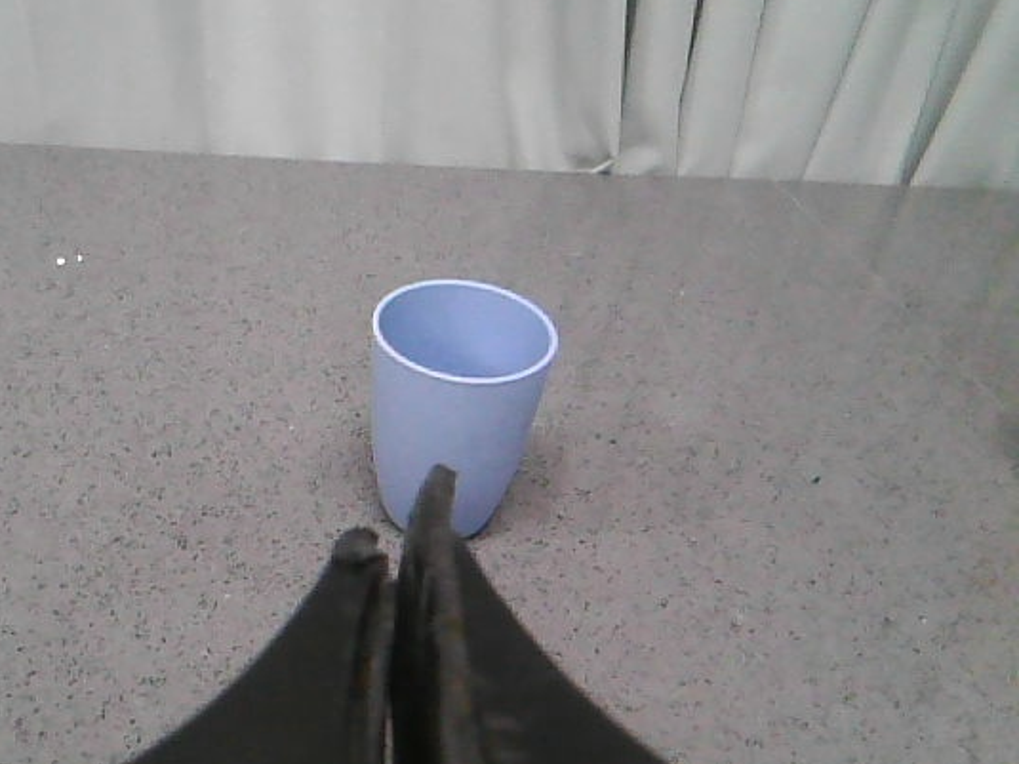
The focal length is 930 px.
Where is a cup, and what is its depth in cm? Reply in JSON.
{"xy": [461, 349], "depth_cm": 43.8}
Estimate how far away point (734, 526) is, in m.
0.46
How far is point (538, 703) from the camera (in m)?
0.08
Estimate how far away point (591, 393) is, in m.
0.54
